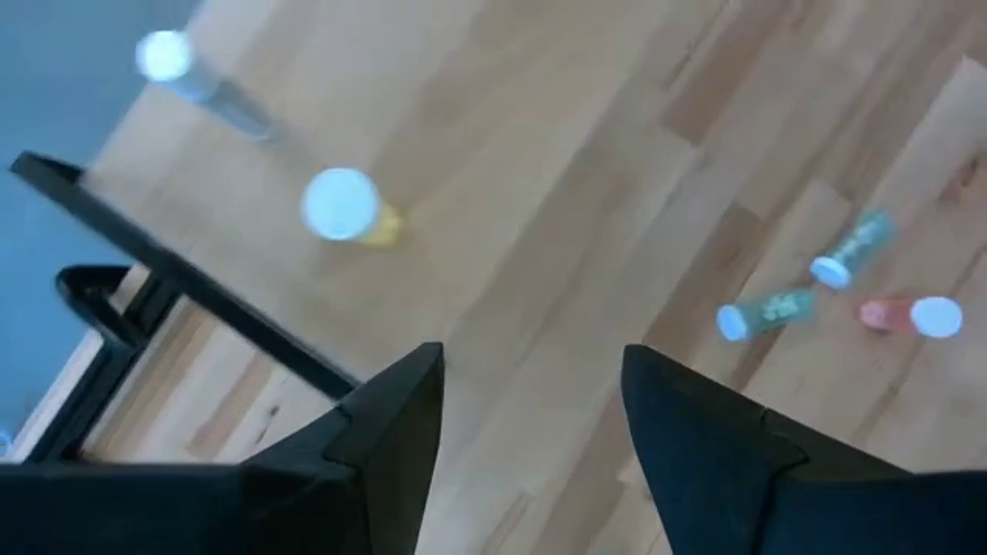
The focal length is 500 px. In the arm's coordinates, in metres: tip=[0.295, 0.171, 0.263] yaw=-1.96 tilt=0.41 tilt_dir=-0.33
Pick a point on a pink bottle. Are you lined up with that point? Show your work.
Pink bottle: pixel (927, 316)
Where the gripper would land: (521, 326)
Offset right in the image ≈ 0.262 m
Offset up in the image ≈ 0.006 m
Image right, in the arm's axes = (cos(yaw), sin(yaw)) = (cos(-1.96), sin(-1.96)) = (-0.379, -0.925)
Image up, in the arm's axes = (-sin(yaw), cos(yaw)) = (0.925, -0.379)
Move = offset right × image right + offset up × image up = 0.262 × (-0.379, -0.925) + 0.006 × (0.925, -0.379) = (-0.094, -0.245) m
Target = tip + move = (0.295, 0.171) + (-0.094, -0.245) = (0.201, -0.074) m
Length of the move = √((-0.094)² + (-0.245)²) = 0.262 m
Lined up (within 0.02 m)? 0.262 ≥ 0.02, so no
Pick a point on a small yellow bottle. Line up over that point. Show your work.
Small yellow bottle: pixel (347, 215)
Where the gripper would land: (521, 326)
Offset right in the image ≈ -0.066 m
Offset up in the image ≈ 0.048 m
Image right, in the arm's axes = (cos(yaw), sin(yaw)) = (cos(-1.96), sin(-1.96)) = (-0.379, -0.925)
Image up, in the arm's axes = (-sin(yaw), cos(yaw)) = (0.925, -0.379)
Move = offset right × image right + offset up × image up = -0.066 × (-0.379, -0.925) + 0.048 × (0.925, -0.379) = (0.069, 0.043) m
Target = tip + move = (0.295, 0.171) + (0.069, 0.043) = (0.364, 0.214) m
Length of the move = √(0.069² + 0.043²) = 0.081 m
Lined up before the move (within 0.02 m)? 0.081 ≥ 0.02, so no
